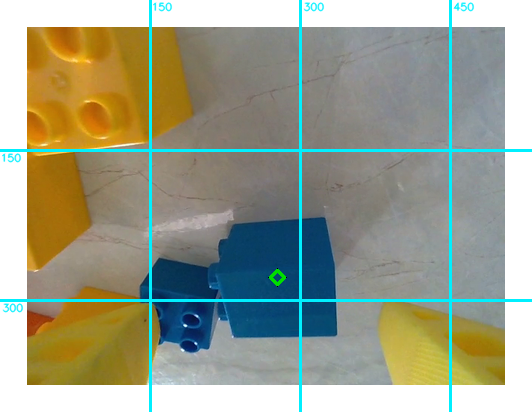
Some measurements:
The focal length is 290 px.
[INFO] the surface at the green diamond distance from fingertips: 0.5 in
